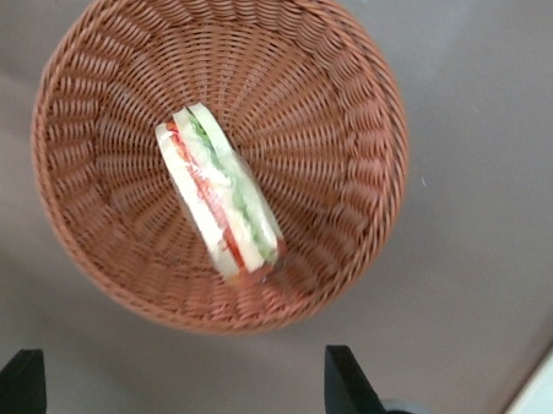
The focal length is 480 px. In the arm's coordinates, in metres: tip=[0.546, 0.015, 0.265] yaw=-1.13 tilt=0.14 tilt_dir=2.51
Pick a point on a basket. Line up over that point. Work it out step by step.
Basket: at (236, 37)
Spot straight below the gripper: (229, 195)
Error right in the image ≈ -0.003 m
Error up in the image ≈ 0.112 m
Image right, in the arm's axes = (cos(yaw), sin(yaw)) = (cos(-1.13), sin(-1.13)) = (0.427, -0.904)
Image up, in the arm's axes = (-sin(yaw), cos(yaw)) = (0.904, 0.427)
Move = error right × image right + error up × image up = -0.003 × (0.427, -0.904) + 0.112 × (0.904, 0.427) = (0.100, 0.051) m
New position = tip + move = (0.546, 0.015) + (0.100, 0.051) = (0.646, 0.066) m
Length of the move = √(0.100² + 0.051²) = 0.112 m
Lined up already (within 0.02 m)? 0.112 ≥ 0.02, so no
